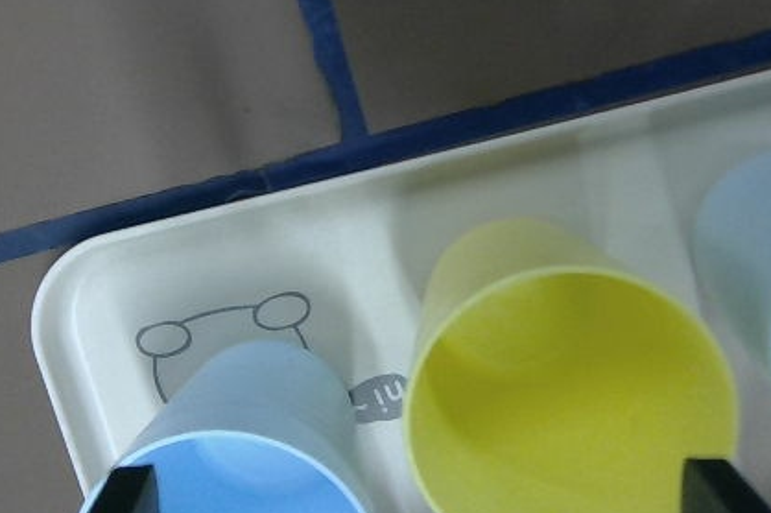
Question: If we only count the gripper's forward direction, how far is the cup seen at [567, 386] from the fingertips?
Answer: approx. 9.3 cm

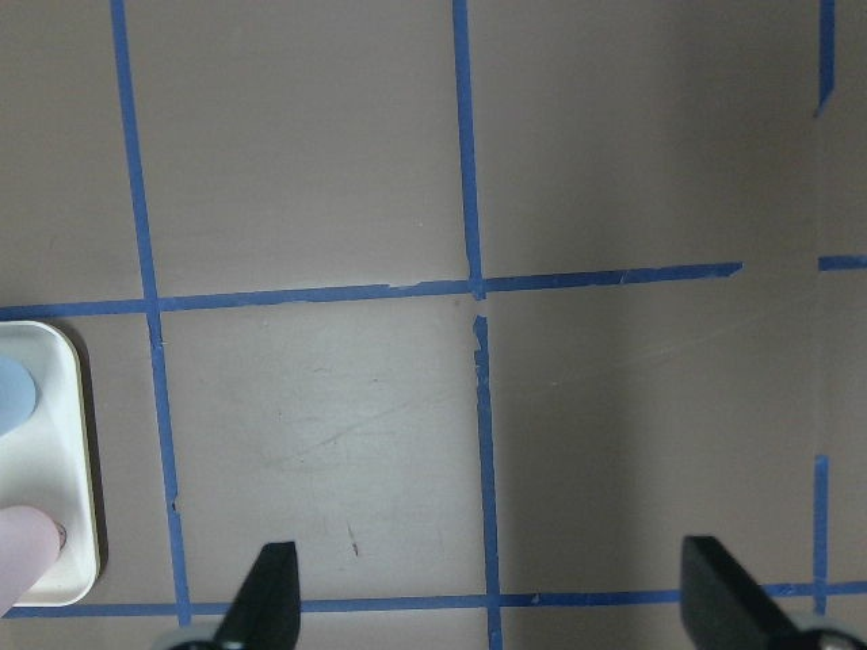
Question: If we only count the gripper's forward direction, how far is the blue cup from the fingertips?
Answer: approx. 29.2 cm

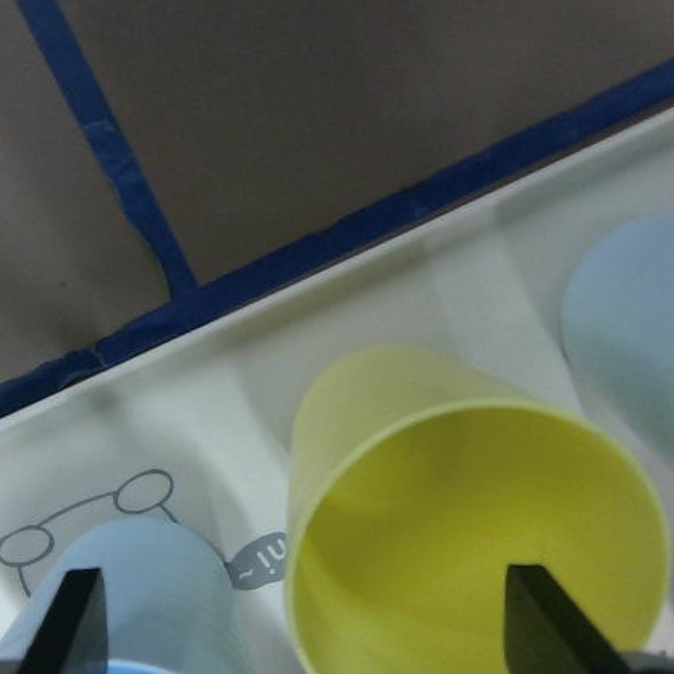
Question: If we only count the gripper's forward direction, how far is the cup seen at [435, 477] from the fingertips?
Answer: approx. 6.0 cm

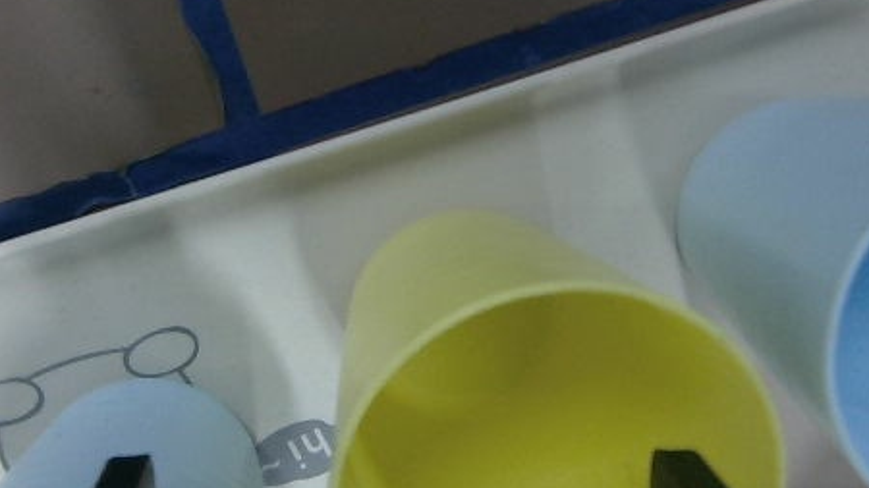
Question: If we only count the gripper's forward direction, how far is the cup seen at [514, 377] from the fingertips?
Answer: approx. 6.0 cm

